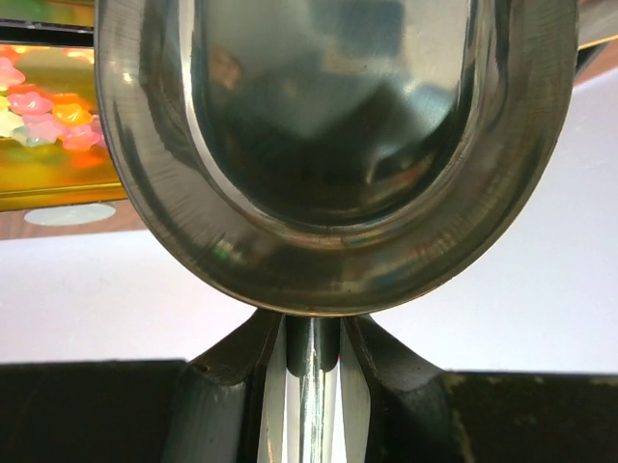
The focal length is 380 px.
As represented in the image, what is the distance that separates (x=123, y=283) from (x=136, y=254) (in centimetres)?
5.4

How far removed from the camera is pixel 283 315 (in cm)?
10.3

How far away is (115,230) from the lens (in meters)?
0.593

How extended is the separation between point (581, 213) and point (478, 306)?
0.571 feet

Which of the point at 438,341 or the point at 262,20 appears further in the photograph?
the point at 438,341

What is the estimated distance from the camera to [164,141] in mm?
109

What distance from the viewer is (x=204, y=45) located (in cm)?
11.2

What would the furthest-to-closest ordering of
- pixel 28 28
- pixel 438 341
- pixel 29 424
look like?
pixel 438 341 → pixel 28 28 → pixel 29 424

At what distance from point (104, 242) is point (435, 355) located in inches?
21.88

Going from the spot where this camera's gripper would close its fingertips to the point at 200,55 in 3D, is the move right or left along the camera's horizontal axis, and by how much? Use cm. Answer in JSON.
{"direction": "left", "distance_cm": 3.3}

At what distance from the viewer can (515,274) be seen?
0.482 metres

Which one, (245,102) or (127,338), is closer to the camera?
(245,102)

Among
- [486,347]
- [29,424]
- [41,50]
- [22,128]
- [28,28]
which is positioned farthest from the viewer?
[486,347]

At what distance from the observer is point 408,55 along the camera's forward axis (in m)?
0.120

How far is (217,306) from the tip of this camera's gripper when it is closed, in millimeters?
621

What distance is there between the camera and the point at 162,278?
0.668 meters

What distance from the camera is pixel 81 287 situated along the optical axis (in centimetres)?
57.9

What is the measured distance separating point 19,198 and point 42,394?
0.274 metres

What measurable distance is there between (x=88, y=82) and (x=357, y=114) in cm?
16.8

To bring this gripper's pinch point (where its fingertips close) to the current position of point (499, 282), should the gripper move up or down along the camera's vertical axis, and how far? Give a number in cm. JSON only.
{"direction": "down", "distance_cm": 4.1}

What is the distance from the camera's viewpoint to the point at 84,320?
1.879 feet

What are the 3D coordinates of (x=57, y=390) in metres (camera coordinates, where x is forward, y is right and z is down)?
(0.033, -0.023, 0.013)

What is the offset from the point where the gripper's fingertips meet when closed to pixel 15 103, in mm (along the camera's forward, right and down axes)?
(54, -162, -91)

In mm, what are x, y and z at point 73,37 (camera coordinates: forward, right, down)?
(115, -74, -61)

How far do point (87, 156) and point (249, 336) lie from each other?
24.3 cm

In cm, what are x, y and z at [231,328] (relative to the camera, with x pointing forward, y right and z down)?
(73.9, -16.6, 17.7)
